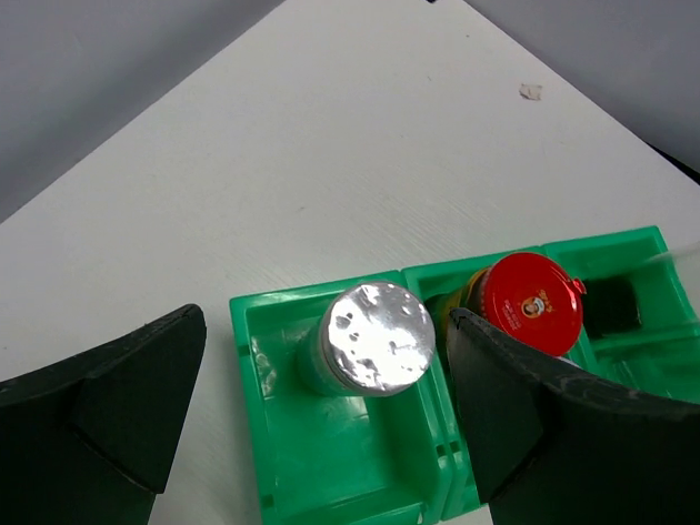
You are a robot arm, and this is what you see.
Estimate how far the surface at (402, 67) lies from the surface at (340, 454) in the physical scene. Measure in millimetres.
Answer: Approximately 390 mm
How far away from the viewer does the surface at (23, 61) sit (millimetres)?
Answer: Approximately 305 mm
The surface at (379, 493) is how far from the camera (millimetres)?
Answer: Approximately 324 mm
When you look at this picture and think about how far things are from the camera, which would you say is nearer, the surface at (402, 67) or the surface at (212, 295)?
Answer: The surface at (212, 295)
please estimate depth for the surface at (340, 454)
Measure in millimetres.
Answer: Approximately 336 mm
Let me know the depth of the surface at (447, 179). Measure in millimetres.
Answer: Approximately 440 mm
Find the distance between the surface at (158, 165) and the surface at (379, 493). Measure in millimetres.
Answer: Approximately 326 mm
